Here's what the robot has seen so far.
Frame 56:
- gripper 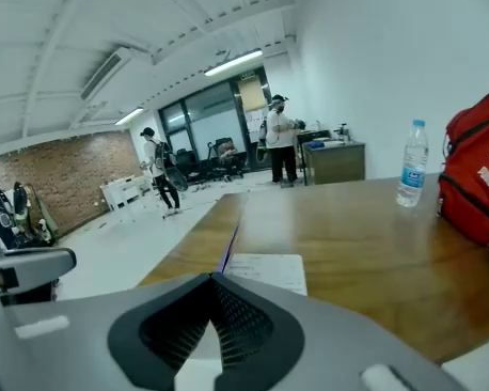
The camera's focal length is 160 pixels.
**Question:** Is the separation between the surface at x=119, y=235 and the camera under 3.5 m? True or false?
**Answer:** true

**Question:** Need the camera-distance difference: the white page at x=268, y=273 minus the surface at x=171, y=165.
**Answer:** Close to -2.11 m.

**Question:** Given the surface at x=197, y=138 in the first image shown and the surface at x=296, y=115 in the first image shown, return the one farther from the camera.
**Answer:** My answer is the surface at x=197, y=138 in the first image shown.

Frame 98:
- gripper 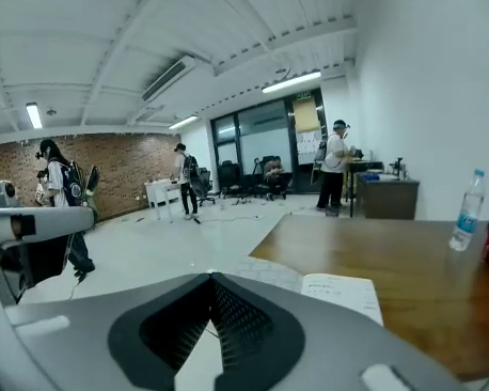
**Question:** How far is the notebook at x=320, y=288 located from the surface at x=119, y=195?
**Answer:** My estimate is 4.97 m.

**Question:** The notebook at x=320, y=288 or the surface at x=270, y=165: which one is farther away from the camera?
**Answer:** The surface at x=270, y=165 is farther.

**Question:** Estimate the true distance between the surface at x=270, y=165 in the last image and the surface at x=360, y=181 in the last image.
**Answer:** That's roughly 2.36 m.

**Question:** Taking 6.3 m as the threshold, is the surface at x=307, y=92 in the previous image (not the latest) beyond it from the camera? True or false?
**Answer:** false

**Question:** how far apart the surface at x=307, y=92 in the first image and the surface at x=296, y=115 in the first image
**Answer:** Estimated: 0.55 m.

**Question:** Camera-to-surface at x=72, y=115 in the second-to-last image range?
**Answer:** The surface at x=72, y=115 in the second-to-last image sits about 2.29 m away.

